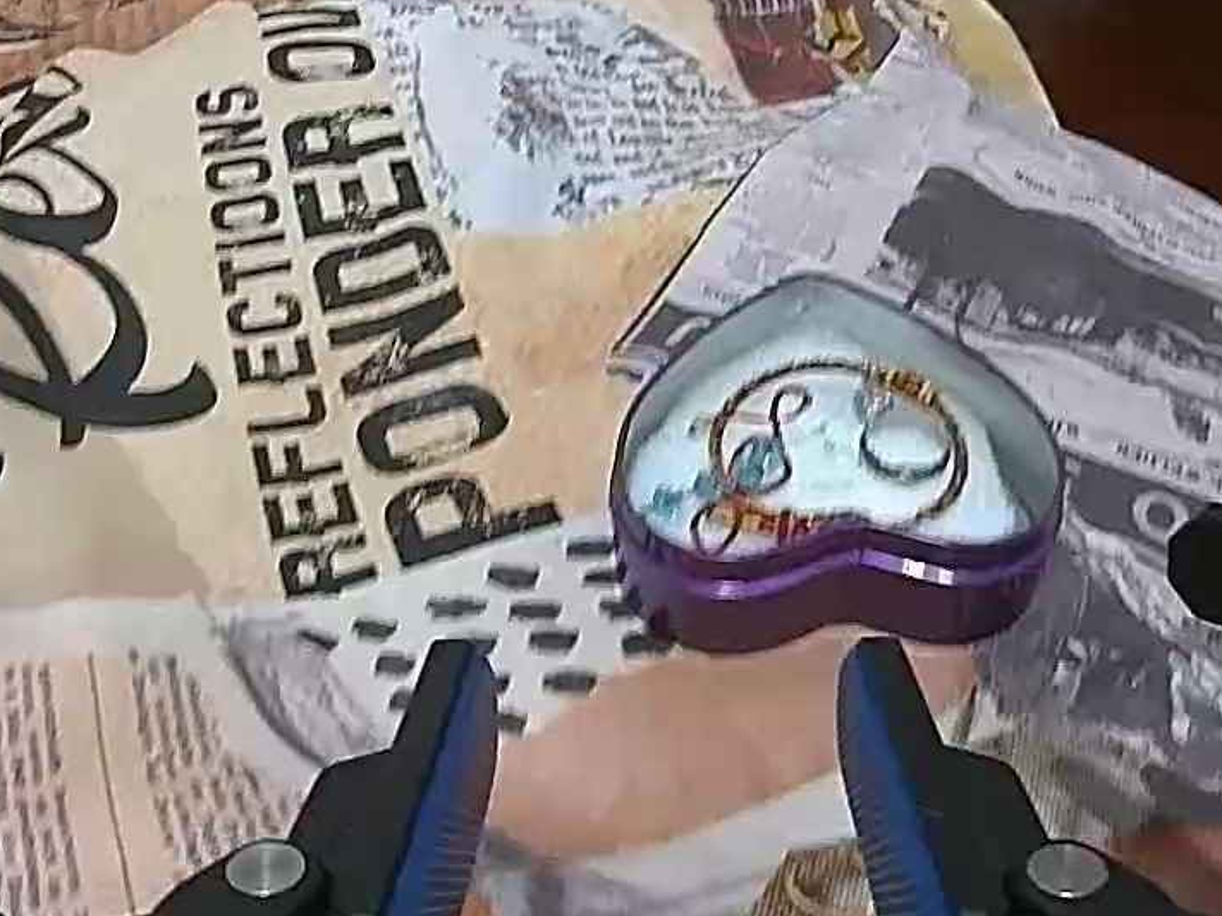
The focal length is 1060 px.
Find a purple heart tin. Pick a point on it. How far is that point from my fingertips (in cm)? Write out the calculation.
Where the fingertips would meet: pixel (670, 681), depth ~ 13.1 cm
Purple heart tin: pixel (825, 456), depth ~ 24.5 cm
Ahead = object depth - fingertip depth = 24.5 - 13.1 = 11.4 cm
Right of the fingertips ~ 3.6 cm
Down from the fingertips ~ -2.3 cm
Distance = sqrt(ahead**2 + right**2 + down**2) = sqrt(11.4**2 + 3.6**2 + (-2.3)**2) = 12.2 cm
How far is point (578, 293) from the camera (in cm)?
31.1
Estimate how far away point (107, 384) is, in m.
0.267
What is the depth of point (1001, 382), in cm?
24.5
